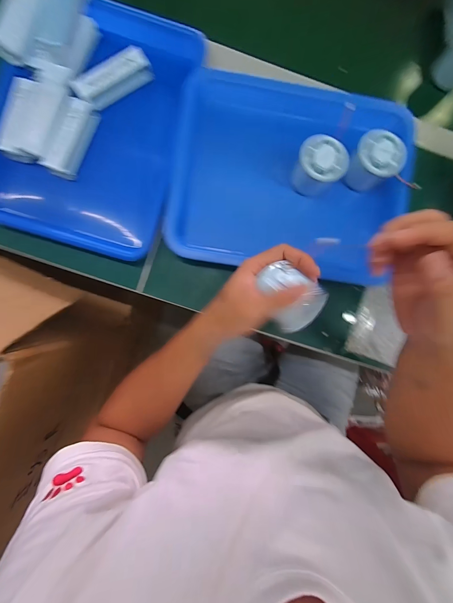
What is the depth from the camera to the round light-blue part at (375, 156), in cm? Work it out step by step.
Opposite edges: (388, 131), (360, 192)
Actual span across the line of sight ≈ 9.4 cm
Apparent span = sqrt((388 - 360)^2 + (192 - 131)^2) = 67 px
Focal length ≈ 260 px
Depth = focal length * actual span / apparent span = 260 * 9.4 / 67 = 36.5 cm
